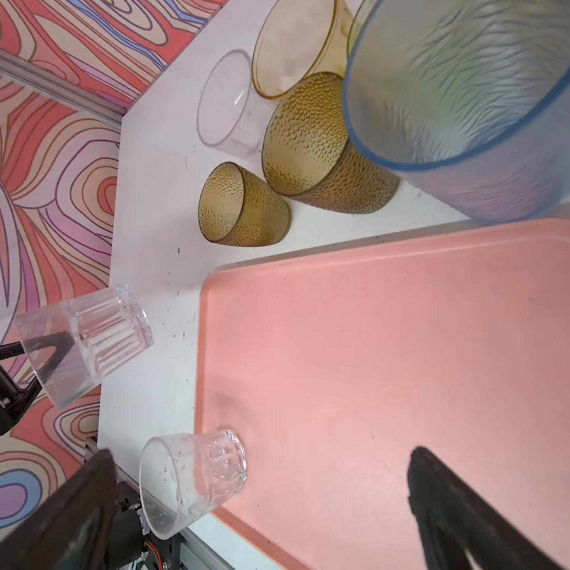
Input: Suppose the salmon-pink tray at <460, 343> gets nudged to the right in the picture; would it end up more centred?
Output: no
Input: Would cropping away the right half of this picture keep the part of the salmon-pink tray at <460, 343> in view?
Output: no
